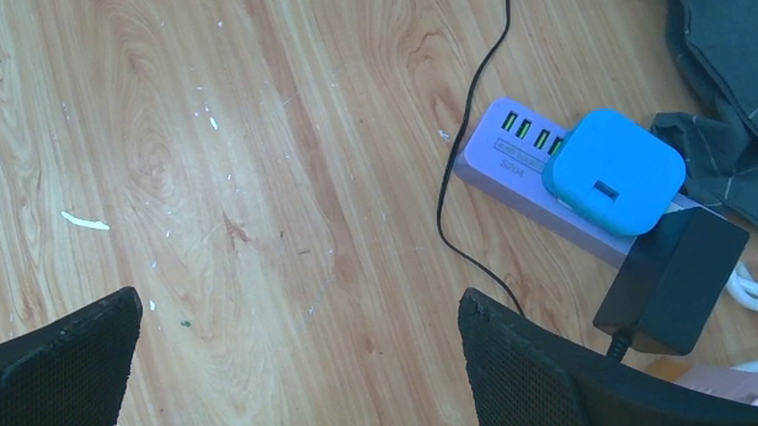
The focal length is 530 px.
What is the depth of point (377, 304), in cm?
33.6
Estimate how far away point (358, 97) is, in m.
0.35
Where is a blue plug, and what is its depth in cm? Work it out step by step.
Location: (615, 171)
Opposite edges: (565, 140), (666, 208)
Apparent span = √((666 - 565)² + (208 - 140)²) = 122 px
True span ≈ 6.6 cm
Depth = focal length · true span / apparent span = 530 · 6.6 / 122 = 28.7 cm
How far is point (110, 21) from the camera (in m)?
0.36
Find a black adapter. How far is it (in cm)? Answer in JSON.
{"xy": [681, 261], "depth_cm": 26.0}
